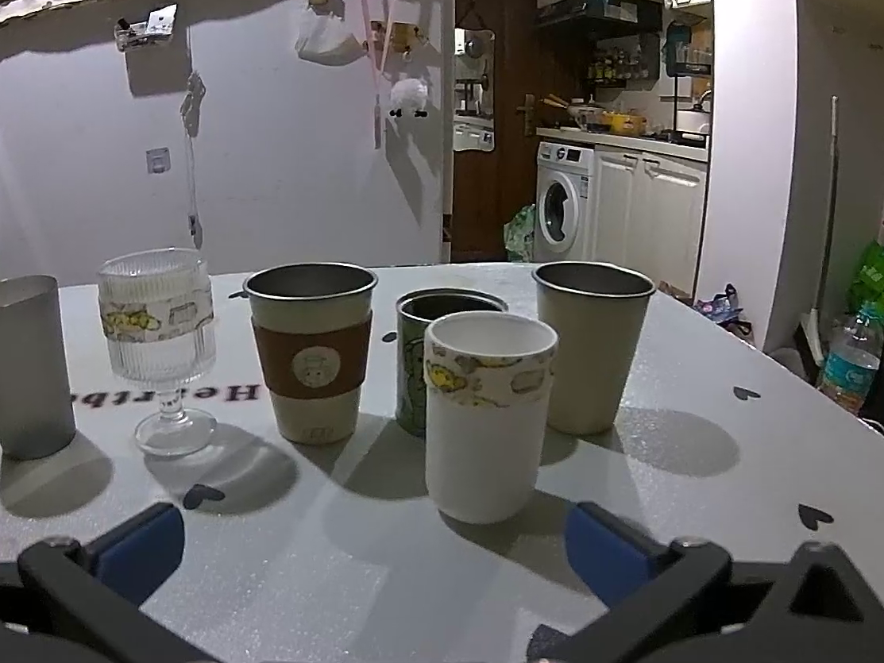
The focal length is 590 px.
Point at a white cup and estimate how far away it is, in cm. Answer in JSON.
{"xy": [488, 364], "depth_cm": 25.4}
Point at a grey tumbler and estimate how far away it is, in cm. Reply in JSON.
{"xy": [11, 324], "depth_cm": 31.0}
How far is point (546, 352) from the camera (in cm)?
26.0
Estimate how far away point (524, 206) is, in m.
3.45
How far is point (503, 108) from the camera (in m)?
3.25
